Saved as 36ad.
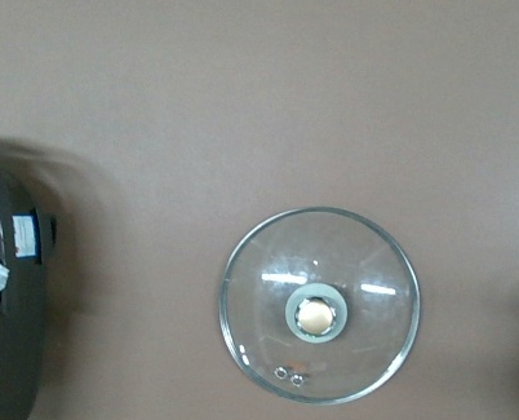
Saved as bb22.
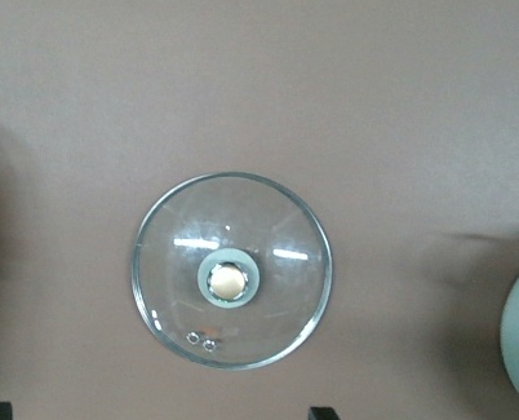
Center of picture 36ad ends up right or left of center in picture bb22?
left
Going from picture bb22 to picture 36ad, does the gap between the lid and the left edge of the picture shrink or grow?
grow
